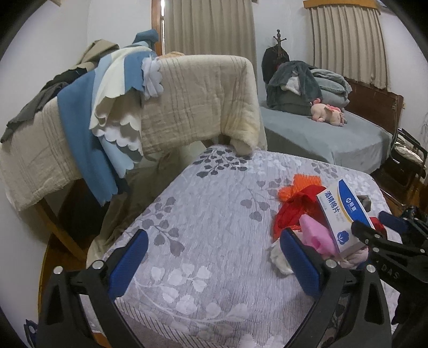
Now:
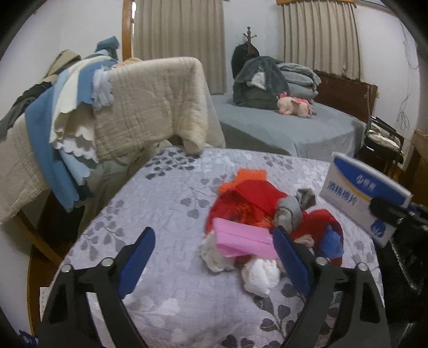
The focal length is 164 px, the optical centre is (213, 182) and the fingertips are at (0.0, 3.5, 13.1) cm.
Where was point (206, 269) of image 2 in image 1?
[275, 272]
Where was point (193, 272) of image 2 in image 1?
[262, 276]
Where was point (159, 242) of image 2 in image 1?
[224, 245]
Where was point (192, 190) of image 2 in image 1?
[250, 192]
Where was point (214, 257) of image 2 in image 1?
[285, 260]
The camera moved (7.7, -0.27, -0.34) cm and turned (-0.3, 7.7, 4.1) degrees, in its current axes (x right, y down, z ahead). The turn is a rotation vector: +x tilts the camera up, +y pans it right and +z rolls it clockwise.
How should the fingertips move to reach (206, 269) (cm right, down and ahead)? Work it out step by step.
Same point in image 1: (275, 272)
Lens distortion: too large to triangulate
Depth ≈ 20.6 cm
Right of the camera ≈ -1.0 cm
Down from the camera ≈ 12.2 cm
From the fingertips = (right, down, depth) − fingertips = (-1.0, 12.2, 20.6) − (0.0, 3.5, 13.1) = (-1.0, 8.7, 7.5) cm
Between the fingers? no
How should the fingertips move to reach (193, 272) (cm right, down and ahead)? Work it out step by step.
Same point in image 1: (262, 276)
Lens distortion: too large to triangulate
Depth ≈ 20.2 cm
Right of the camera ≈ -2.8 cm
Down from the camera ≈ 12.5 cm
From the fingertips = (right, down, depth) − fingertips = (-2.8, 12.5, 20.2) − (0.0, 3.5, 13.1) = (-2.8, 9.0, 7.1) cm
Between the fingers? no
